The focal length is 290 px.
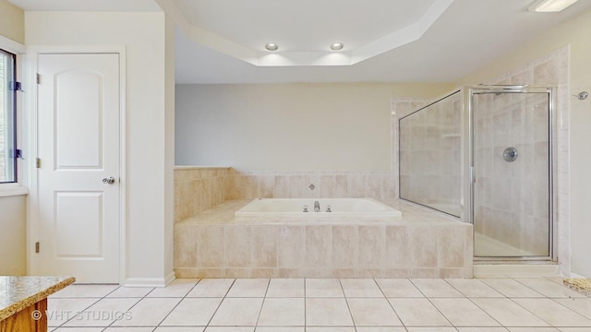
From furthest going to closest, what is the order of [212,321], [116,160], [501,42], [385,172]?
[385,172]
[501,42]
[116,160]
[212,321]

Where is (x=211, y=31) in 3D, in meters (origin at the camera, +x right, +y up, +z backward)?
(-0.85, 1.37, -2.91)

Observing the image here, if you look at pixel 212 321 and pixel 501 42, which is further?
pixel 501 42

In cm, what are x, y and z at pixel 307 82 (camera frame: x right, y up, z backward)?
(16, 119, -407)

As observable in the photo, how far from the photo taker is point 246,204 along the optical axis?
143 inches

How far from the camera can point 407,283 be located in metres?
2.32

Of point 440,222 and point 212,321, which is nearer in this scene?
point 212,321

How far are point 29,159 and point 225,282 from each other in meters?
1.85

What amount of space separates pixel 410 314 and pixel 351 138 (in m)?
2.64

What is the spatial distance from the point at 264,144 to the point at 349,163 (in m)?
1.26

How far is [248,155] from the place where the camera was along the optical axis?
4121 millimetres

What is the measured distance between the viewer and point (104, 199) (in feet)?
7.47

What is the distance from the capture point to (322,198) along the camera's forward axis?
401cm

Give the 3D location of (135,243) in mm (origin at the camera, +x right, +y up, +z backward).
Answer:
(-1282, -624, -2281)

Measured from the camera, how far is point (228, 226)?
2.46 m

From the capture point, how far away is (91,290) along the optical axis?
2213mm

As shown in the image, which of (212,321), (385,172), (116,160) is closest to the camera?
(212,321)

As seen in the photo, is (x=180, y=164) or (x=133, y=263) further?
(x=180, y=164)

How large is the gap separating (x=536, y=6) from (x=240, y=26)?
2.45m

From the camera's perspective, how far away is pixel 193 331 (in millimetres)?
1662

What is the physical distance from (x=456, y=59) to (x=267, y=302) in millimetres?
3227

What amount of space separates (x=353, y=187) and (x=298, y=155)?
909 mm

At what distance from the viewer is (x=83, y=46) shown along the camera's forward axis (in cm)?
228
